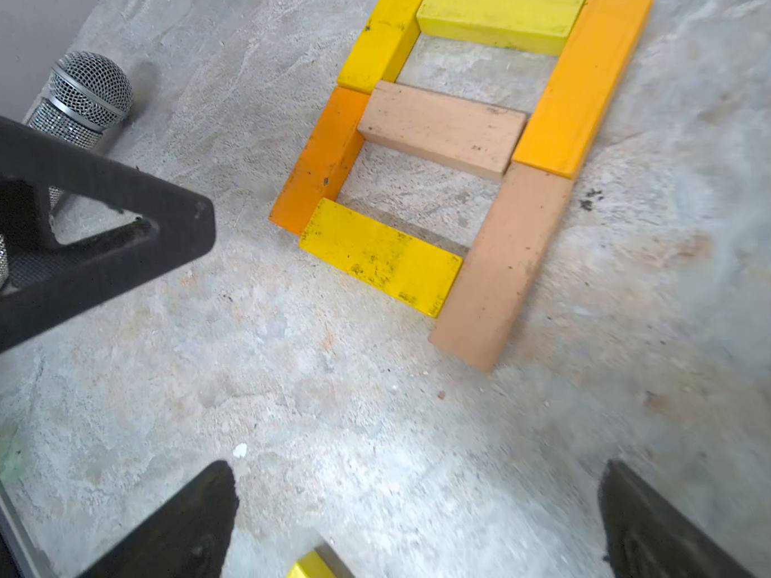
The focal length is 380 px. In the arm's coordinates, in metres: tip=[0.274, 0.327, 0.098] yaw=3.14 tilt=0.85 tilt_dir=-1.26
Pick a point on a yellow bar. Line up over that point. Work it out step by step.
Yellow bar: pixel (391, 31)
Spot straight below the gripper: (476, 445)
Gap right in the picture ≈ -0.037 m
Gap up in the picture ≈ 0.221 m
Picture right, in the arm's axes = (cos(yaw), sin(yaw)) = (cos(3.14), sin(3.14)) = (-1.000, 0.002)
Picture up, in the arm's axes = (-sin(yaw), cos(yaw)) = (-0.002, -1.000)
Move = gap right × picture right + gap up × picture up = -0.037 × (-1.000, 0.002) + 0.221 × (-0.002, -1.000) = (0.037, -0.221) m
New position = tip + move = (0.274, 0.327) + (0.037, -0.221) = (0.311, 0.106) m
Length of the move = √(0.037² + (-0.221)²) = 0.224 m
Lined up already (within 0.02 m)? 0.224 ≥ 0.02, so no
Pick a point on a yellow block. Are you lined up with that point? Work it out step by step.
Yellow block: pixel (384, 257)
Spot straight below the gripper: (476, 445)
Gap right in the picture ≈ -0.041 m
Gap up in the picture ≈ 0.084 m
Picture right, in the arm's axes = (cos(yaw), sin(yaw)) = (cos(3.14), sin(3.14)) = (-1.000, 0.002)
Picture up, in the arm's axes = (-sin(yaw), cos(yaw)) = (-0.002, -1.000)
Move = gap right × picture right + gap up × picture up = -0.041 × (-1.000, 0.002) + 0.084 × (-0.002, -1.000) = (0.041, -0.084) m
New position = tip + move = (0.274, 0.327) + (0.041, -0.084) = (0.315, 0.243) m
Length of the move = √(0.041² + (-0.084)²) = 0.093 m
Lined up (within 0.02 m)? 0.093 ≥ 0.02, so no
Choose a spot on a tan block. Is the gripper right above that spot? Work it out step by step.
Tan block: pixel (462, 134)
Spot straight below the gripper: (476, 445)
Gap right in the picture ≈ 0.004 m
Gap up in the picture ≈ 0.142 m
Picture right, in the arm's axes = (cos(yaw), sin(yaw)) = (cos(3.14), sin(3.14)) = (-1.000, 0.002)
Picture up, in the arm's axes = (-sin(yaw), cos(yaw)) = (-0.002, -1.000)
Move = gap right × picture right + gap up × picture up = 0.004 × (-1.000, 0.002) + 0.142 × (-0.002, -1.000) = (-0.004, -0.142) m
New position = tip + move = (0.274, 0.327) + (-0.004, -0.142) = (0.270, 0.185) m
Length of the move = √((-0.004)² + (-0.142)²) = 0.142 m
Lined up (within 0.02 m)? 0.142 ≥ 0.02, so no
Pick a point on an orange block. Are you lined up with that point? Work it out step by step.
Orange block: pixel (328, 156)
Spot straight below the gripper: (476, 445)
Gap right in the picture ≈ -0.079 m
Gap up in the picture ≈ 0.148 m
Picture right, in the arm's axes = (cos(yaw), sin(yaw)) = (cos(3.14), sin(3.14)) = (-1.000, 0.002)
Picture up, in the arm's axes = (-sin(yaw), cos(yaw)) = (-0.002, -1.000)
Move = gap right × picture right + gap up × picture up = -0.079 × (-1.000, 0.002) + 0.148 × (-0.002, -1.000) = (0.079, -0.148) m
New position = tip + move = (0.274, 0.327) + (0.079, -0.148) = (0.353, 0.179) m
Length of the move = √(0.079² + (-0.148)²) = 0.168 m
Lined up (within 0.02 m)? 0.168 ≥ 0.02, so no
